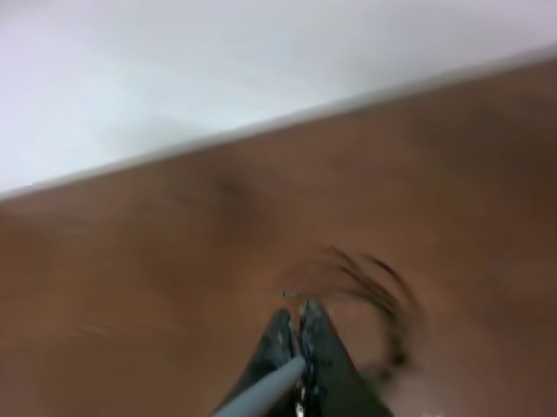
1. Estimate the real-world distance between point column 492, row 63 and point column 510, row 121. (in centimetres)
approx 10.8 cm
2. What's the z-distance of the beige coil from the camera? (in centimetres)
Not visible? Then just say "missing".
missing
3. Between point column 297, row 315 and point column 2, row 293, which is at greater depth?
Point column 2, row 293 is further.
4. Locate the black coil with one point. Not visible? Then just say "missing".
column 368, row 284
